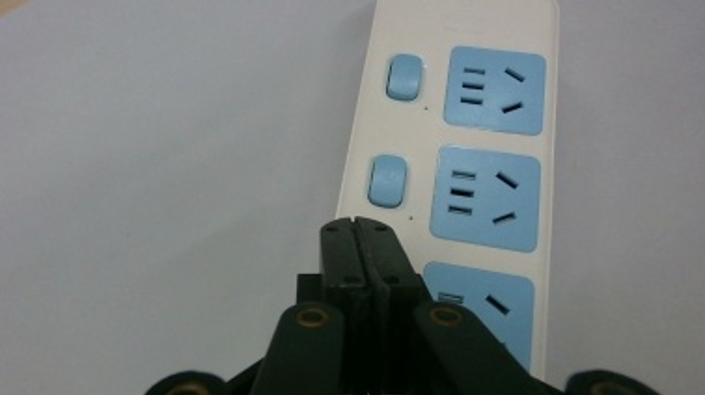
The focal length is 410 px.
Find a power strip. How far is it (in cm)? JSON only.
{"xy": [448, 177], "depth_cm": 13.8}
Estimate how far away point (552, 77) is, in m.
0.147
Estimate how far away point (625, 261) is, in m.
0.156
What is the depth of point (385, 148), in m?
0.143
